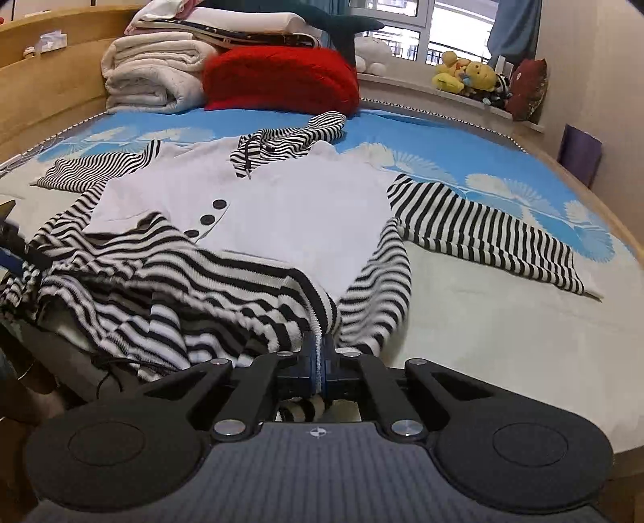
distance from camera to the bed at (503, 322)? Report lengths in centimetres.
I'd say 30.6 centimetres.
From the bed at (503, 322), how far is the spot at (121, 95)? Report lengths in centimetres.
Close to 156.6 centimetres.
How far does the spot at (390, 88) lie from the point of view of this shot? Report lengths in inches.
It's about 50.2 inches away.
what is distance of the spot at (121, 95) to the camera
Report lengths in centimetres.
About 97.7 centimetres.
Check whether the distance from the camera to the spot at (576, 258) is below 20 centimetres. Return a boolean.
false
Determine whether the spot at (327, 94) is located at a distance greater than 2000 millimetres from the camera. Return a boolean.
false
